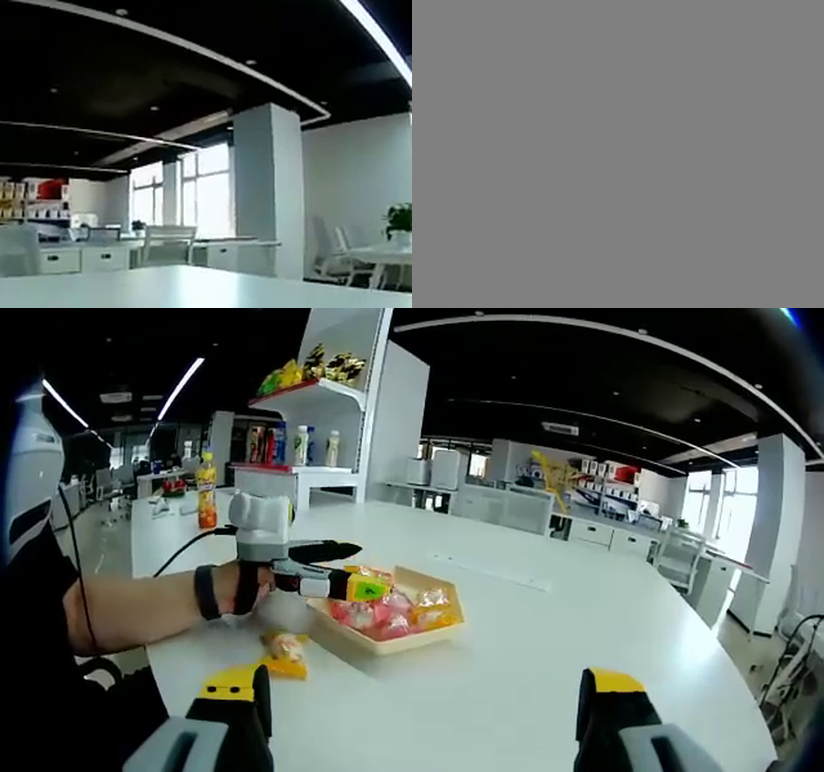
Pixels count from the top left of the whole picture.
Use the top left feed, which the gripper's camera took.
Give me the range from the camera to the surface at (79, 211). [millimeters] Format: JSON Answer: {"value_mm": 6100}
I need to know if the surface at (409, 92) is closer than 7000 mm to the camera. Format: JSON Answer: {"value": true}
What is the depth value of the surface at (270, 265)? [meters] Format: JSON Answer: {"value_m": 3.734}
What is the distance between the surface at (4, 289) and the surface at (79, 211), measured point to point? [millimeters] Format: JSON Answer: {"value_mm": 5896}
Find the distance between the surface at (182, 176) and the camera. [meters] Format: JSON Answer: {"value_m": 5.763}
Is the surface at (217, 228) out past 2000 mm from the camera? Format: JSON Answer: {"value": true}
